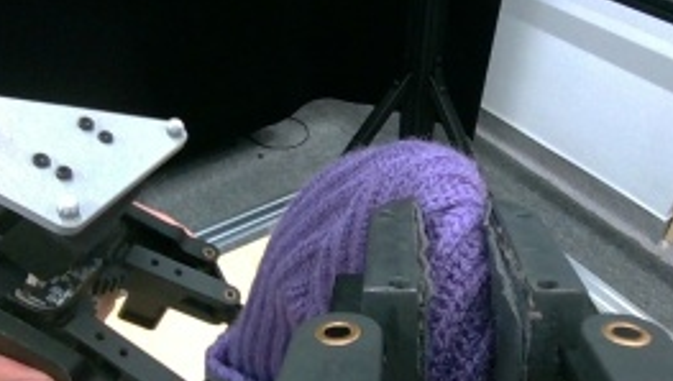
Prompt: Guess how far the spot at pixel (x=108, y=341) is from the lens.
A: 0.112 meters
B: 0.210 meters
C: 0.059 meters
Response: B

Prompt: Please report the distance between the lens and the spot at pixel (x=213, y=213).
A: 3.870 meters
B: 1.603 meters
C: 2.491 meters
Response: B

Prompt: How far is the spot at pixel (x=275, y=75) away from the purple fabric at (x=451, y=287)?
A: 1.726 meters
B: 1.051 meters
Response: A

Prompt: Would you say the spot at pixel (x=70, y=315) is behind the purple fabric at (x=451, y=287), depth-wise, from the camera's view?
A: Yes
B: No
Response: A

